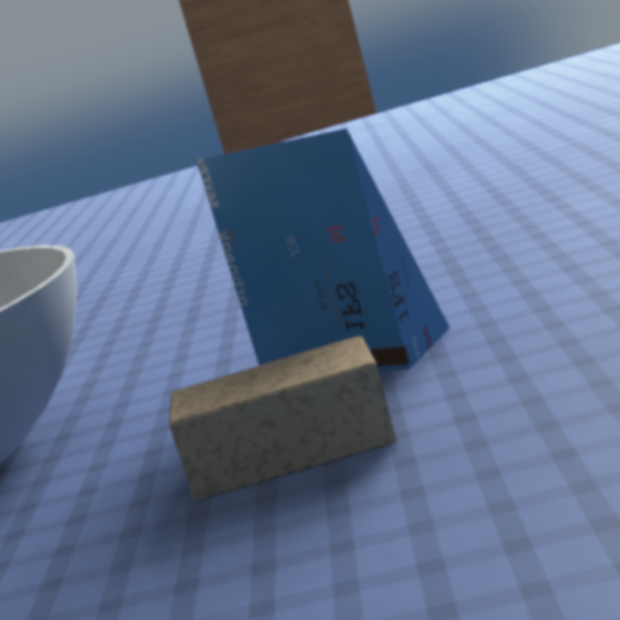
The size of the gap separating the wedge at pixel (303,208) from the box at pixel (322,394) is 35 mm.
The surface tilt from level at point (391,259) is 90°.
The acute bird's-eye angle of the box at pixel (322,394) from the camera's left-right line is 6°.
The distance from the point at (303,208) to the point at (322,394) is 87 mm.
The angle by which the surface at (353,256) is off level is 90°.
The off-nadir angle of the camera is 75°.
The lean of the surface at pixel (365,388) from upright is 0°.
